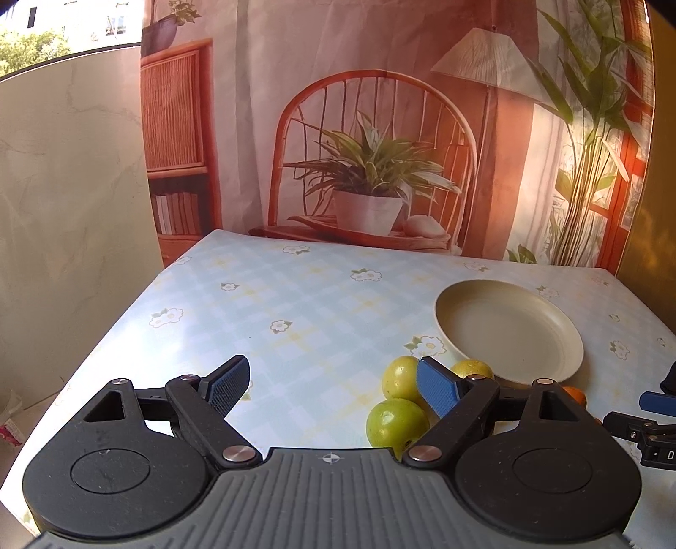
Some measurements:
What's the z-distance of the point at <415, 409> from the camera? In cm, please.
19.2 cm or so.
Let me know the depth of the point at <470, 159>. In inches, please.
20.1 in from the camera.
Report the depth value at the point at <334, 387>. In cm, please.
Around 26.3 cm.
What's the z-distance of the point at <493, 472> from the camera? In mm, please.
It's about 50 mm away.
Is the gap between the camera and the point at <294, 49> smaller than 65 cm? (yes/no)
yes
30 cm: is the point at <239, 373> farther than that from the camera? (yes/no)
no
